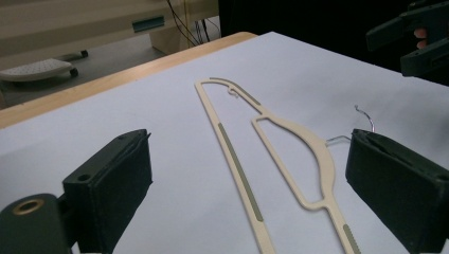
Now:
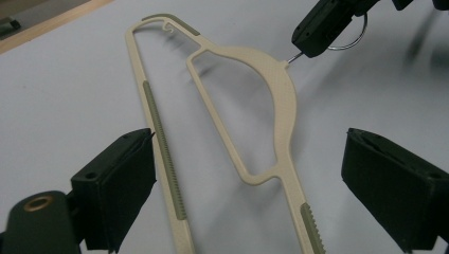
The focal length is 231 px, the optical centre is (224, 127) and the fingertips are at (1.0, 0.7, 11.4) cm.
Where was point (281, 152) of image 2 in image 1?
[327, 192]
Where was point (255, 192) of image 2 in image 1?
[311, 214]
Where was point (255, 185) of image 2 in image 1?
[310, 210]
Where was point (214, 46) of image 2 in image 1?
[273, 116]
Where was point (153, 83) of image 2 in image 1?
[225, 125]
